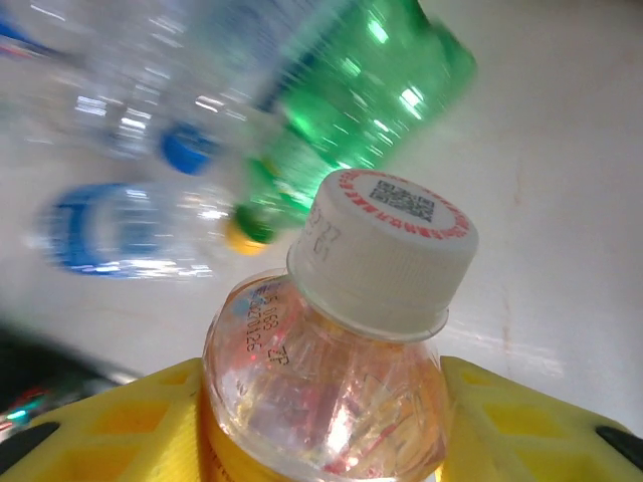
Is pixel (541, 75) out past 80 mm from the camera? yes
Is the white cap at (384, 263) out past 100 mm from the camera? no
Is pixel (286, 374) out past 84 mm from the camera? no
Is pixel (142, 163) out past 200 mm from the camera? yes
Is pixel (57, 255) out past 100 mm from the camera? yes
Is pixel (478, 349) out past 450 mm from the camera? no
